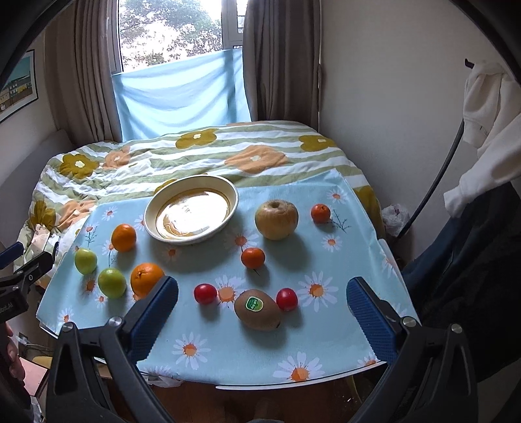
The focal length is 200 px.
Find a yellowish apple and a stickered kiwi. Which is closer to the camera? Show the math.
Yellowish apple: pixel (276, 219), depth ≈ 30.8 cm
Stickered kiwi: pixel (257, 309), depth ≈ 22.8 cm
Comparison: 22.8 < 30.8
Closer: stickered kiwi
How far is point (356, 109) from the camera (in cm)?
90.3
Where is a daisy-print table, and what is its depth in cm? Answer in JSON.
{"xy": [325, 351], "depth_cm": 21.2}
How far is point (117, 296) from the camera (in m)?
0.25
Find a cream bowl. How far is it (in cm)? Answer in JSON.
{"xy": [233, 192], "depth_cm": 39.7}
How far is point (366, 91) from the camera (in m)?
0.78
